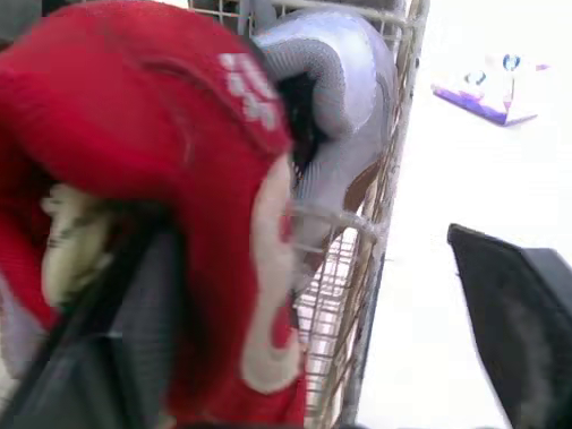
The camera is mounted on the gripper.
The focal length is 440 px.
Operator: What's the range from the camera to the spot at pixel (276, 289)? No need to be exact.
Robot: Roughly 4 in from the viewpoint.
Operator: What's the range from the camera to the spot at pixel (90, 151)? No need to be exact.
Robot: Roughly 3 in from the viewpoint.
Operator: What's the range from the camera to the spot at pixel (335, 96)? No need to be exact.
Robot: Roughly 5 in from the viewpoint.
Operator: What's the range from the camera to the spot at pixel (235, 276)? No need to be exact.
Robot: Roughly 3 in from the viewpoint.
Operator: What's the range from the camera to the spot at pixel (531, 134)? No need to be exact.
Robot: Roughly 21 in from the viewpoint.
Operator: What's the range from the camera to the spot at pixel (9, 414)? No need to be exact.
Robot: Roughly 2 in from the viewpoint.
